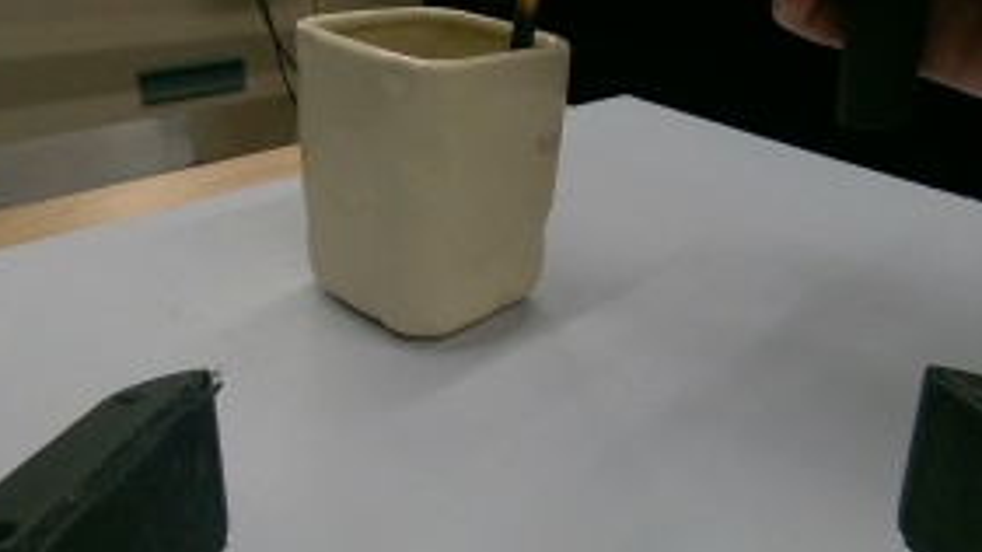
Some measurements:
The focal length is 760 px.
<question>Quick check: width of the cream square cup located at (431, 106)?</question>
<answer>roughly 9.5 centimetres</answer>
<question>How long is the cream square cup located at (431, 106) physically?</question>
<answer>It measures roughly 13.5 centimetres.</answer>
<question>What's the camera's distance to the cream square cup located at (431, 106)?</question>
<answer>24.3 centimetres, roughly.</answer>
